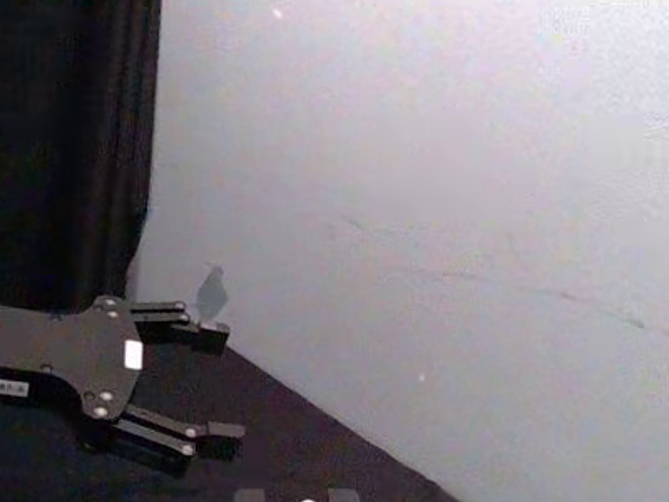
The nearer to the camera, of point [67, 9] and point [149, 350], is point [149, 350].
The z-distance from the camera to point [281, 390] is 0.659 m.
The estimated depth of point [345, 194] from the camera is 0.629 m.
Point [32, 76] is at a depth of 0.861 m.
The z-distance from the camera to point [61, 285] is 0.931 m.
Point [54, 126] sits 0.893 m from the camera.
